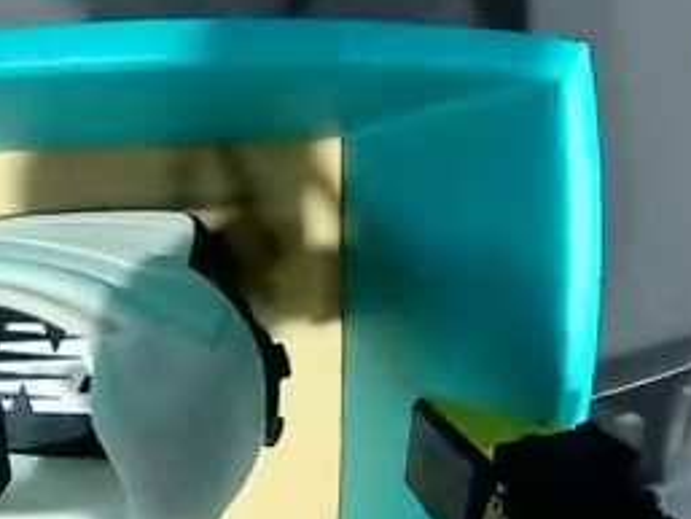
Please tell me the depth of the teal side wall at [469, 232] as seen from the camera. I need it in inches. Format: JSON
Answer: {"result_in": 5.0}
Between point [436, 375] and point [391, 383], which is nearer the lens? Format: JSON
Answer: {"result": "point [436, 375]"}
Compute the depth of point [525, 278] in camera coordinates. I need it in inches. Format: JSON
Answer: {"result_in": 4.3}
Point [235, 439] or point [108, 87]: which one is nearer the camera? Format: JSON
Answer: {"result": "point [108, 87]"}
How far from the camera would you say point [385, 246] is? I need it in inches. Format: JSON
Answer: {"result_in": 7.0}
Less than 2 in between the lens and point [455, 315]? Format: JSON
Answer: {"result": false}
